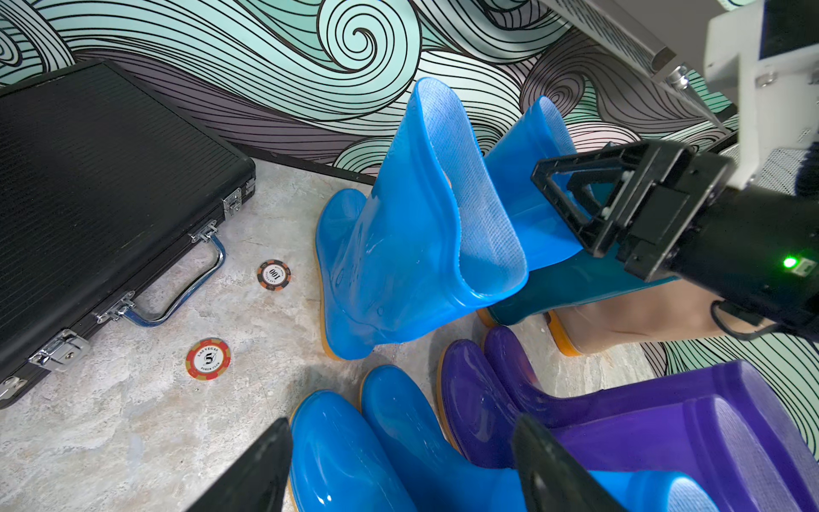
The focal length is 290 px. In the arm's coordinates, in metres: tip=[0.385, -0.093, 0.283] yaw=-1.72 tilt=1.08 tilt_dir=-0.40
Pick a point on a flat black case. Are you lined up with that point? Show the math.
Flat black case: at (88, 177)
Going straight down, the gripper lands at: (305, 442)
Gap right in the picture ≈ -0.242 m
Gap up in the picture ≈ 0.206 m
Picture right, in the arm's axes = (cos(yaw), sin(yaw)) = (cos(-1.72), sin(-1.72)) = (-0.149, -0.989)
Picture up, in the arm's axes = (-sin(yaw), cos(yaw)) = (0.989, -0.149)
Move = gap right × picture right + gap up × picture up = -0.242 × (-0.149, -0.989) + 0.206 × (0.989, -0.149) = (0.240, 0.209) m
New position = tip + move = (0.385, -0.093) + (0.240, 0.209) = (0.625, 0.116) m
Distance to move = √(0.240² + 0.209²) = 0.318 m
Lined up (within 0.02 m)? 0.318 ≥ 0.02, so no
